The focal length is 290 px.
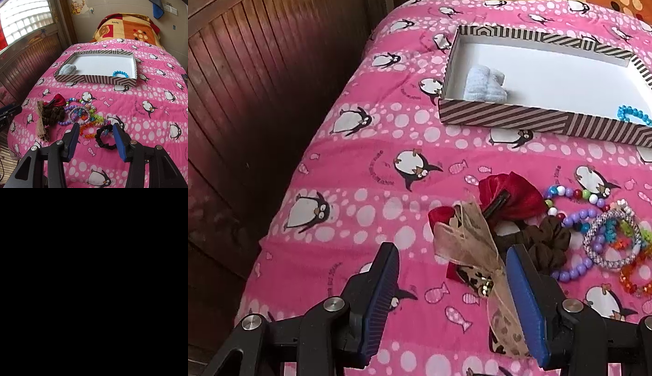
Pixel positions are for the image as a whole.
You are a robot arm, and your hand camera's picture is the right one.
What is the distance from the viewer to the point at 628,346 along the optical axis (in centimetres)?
5.5

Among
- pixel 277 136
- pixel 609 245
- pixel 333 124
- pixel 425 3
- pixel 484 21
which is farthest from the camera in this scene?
pixel 425 3

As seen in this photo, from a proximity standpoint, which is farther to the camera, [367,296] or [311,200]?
[311,200]

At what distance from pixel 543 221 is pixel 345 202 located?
0.18 metres

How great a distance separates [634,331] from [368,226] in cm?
22.4

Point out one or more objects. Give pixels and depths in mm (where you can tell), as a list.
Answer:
- tan ribbon [478,251]: 190 mm
- blue bracelet [629,111]
- striped tray [547,115]: 280 mm
- pale blue cloth roll [482,86]: 293 mm

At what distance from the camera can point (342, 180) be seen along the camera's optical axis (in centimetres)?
29.1

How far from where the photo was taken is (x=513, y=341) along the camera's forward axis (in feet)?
0.54

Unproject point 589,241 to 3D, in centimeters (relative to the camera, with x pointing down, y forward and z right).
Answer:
(4.6, 20.8, 14.2)

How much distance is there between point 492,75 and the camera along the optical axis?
31.6 cm

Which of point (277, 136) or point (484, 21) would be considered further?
point (484, 21)

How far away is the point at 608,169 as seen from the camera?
0.873 ft

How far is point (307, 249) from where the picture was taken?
0.24 m

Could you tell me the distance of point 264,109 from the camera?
1.274 ft

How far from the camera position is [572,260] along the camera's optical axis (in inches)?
8.50

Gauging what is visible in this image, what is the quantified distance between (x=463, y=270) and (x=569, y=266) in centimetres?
9.3

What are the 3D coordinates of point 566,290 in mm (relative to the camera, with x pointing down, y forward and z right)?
(85, 200, 117)

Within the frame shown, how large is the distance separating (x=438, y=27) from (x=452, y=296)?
1.525ft
